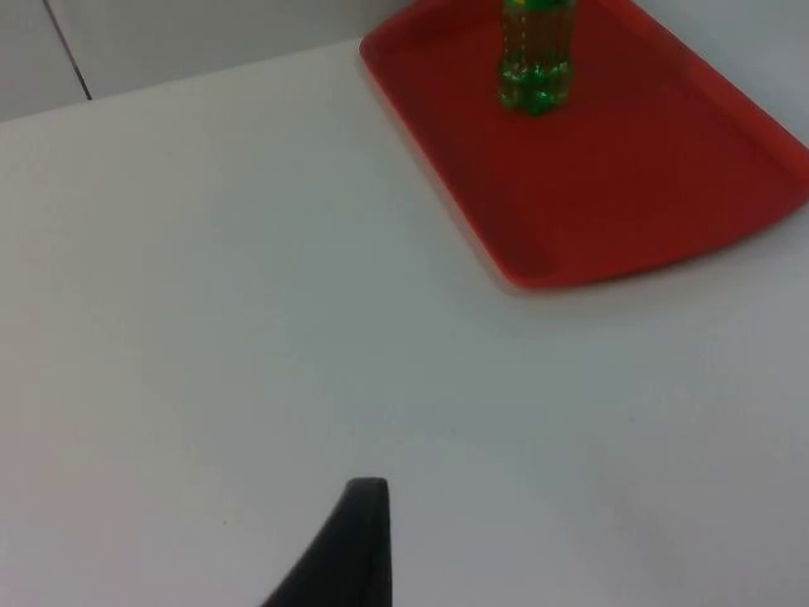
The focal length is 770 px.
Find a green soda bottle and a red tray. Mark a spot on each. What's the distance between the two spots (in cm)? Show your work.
Green soda bottle: pixel (535, 70), depth ≈ 62.2 cm
Red tray: pixel (661, 165), depth ≈ 59.8 cm
Difference in the image plane ≈ 12.3 cm
Depth difference = 62.2 - 59.8 = 2.4 cm
Straight-line distance = sqrt(difference in the image plane^2 + depth difference^2) = sqrt(12.3^2 + 2.4^2) = 12.5 cm
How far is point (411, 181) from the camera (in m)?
0.609
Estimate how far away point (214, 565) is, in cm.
41.8
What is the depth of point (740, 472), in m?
0.434
